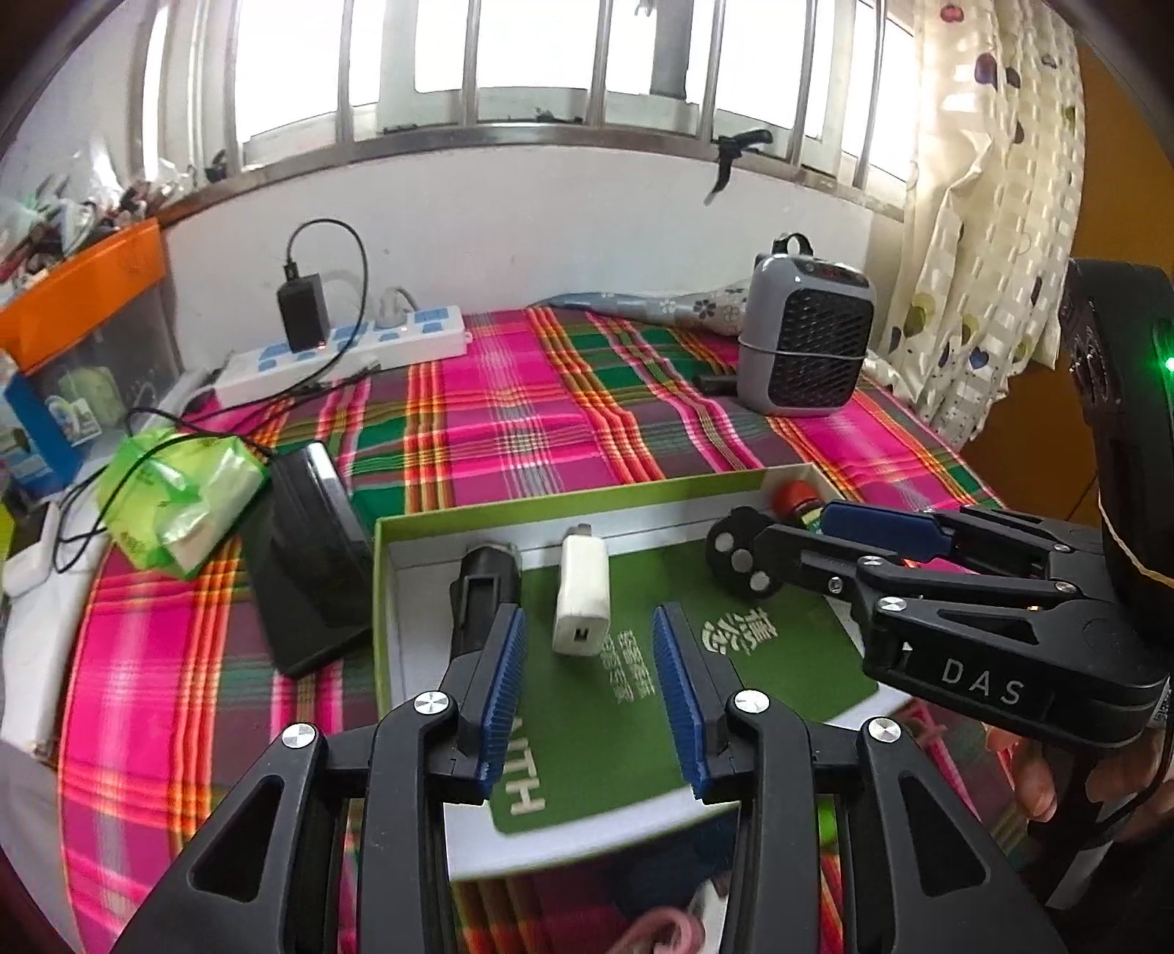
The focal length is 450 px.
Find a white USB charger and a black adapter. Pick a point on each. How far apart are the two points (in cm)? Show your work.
White USB charger: pixel (582, 594), depth ≈ 16.9 cm
Black adapter: pixel (480, 588), depth ≈ 17.9 cm
Difference in the image plane ≈ 4.2 cm
Depth difference = 17.9 - 16.9 = 1.0 cm
Total distance = sqrt(difference in the image plane^2 + depth difference^2) = sqrt(4.2^2 + 1.0^2) = 4.3 cm
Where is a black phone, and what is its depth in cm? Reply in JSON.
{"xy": [307, 558], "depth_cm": 20.7}
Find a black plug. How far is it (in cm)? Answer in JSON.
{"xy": [304, 313], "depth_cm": 32.5}
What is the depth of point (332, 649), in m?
0.175
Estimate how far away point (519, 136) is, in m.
0.366
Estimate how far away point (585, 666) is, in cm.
18.1
